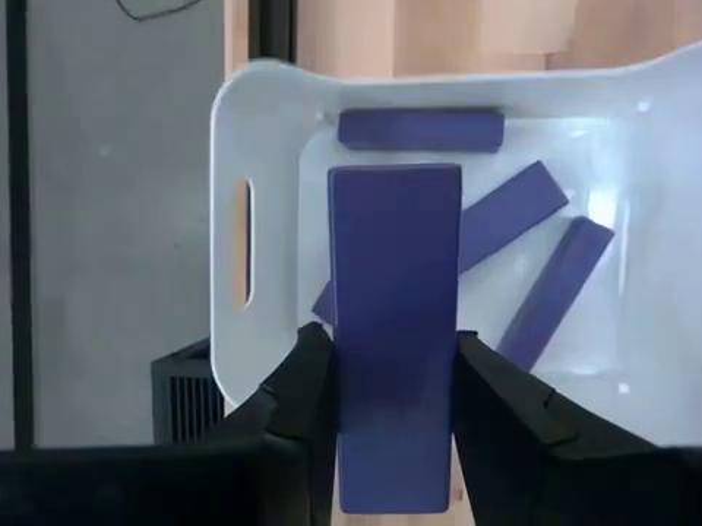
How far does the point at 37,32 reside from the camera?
4.206 feet

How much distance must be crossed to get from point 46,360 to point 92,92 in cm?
76.0

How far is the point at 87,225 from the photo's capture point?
1.283m

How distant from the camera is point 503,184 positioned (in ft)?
0.716

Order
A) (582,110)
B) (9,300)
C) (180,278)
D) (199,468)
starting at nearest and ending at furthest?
1. (199,468)
2. (582,110)
3. (180,278)
4. (9,300)

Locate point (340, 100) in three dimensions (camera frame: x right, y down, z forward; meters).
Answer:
(-0.005, -0.071, 0.206)

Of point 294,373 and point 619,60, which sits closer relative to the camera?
point 294,373

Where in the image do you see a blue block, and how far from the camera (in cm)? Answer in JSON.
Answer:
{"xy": [391, 329], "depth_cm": 8.9}

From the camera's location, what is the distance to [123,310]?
1274mm

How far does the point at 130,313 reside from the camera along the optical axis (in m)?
1.269

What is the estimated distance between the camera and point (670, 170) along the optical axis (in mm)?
201

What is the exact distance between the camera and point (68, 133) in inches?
50.31

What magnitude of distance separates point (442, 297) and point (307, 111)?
0.151 m

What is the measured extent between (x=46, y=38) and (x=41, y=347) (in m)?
0.853

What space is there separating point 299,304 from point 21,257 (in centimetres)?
142.1

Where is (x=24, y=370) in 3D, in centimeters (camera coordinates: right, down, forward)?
(-95.2, 31.3, 136.8)

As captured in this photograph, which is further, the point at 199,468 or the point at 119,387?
the point at 119,387

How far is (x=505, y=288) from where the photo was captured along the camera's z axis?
232 mm
